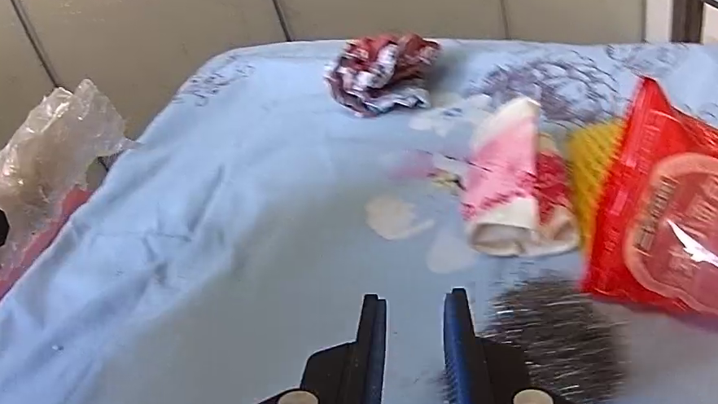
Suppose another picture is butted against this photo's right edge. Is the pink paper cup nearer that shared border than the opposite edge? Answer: Yes
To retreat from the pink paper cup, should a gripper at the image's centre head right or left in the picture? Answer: Left
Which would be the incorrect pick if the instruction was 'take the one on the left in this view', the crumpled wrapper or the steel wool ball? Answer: The steel wool ball
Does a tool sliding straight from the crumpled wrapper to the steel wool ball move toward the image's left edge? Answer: No
